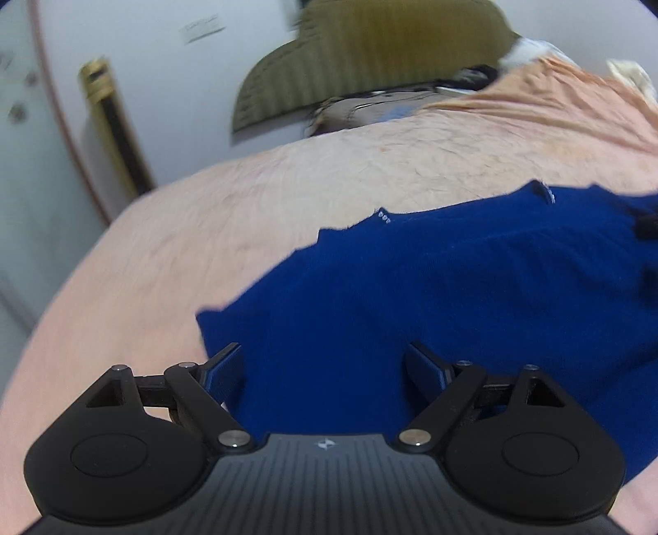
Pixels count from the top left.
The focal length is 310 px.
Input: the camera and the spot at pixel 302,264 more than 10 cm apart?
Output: Yes.
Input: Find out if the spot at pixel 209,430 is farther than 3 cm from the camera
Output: Yes.
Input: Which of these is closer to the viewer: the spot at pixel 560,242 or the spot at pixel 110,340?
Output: The spot at pixel 560,242.
